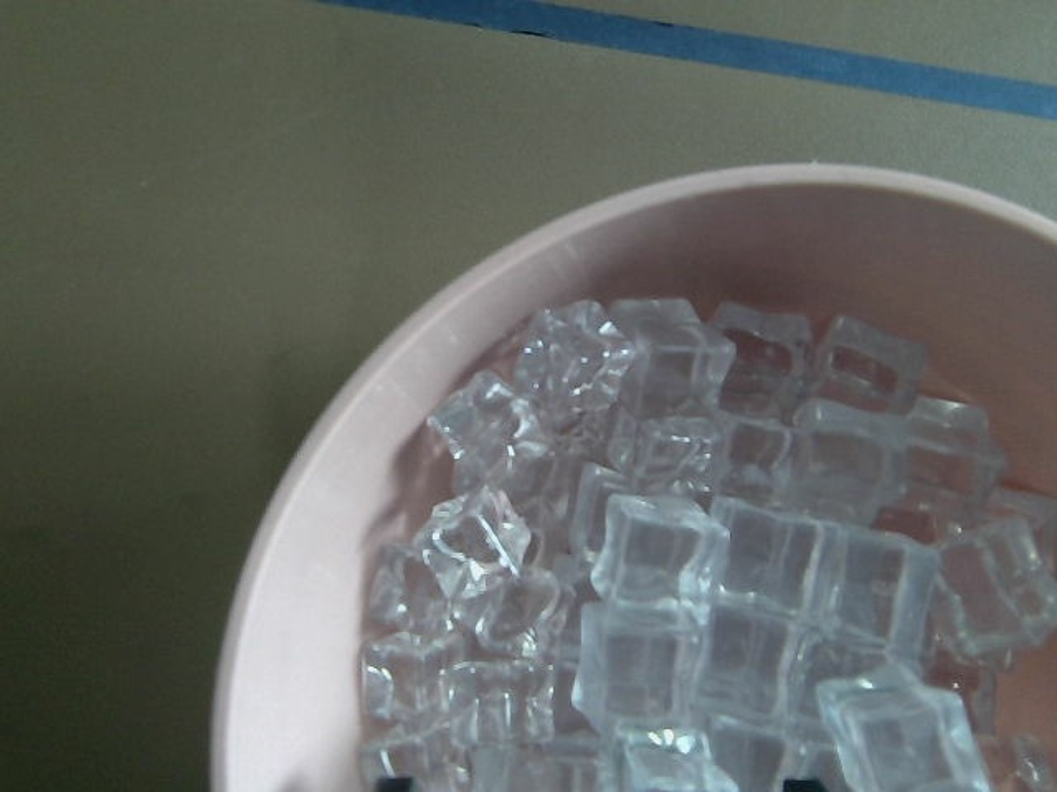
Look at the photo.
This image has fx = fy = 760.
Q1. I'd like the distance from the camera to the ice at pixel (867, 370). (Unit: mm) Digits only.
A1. 182

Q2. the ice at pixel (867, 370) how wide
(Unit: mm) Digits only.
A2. 23

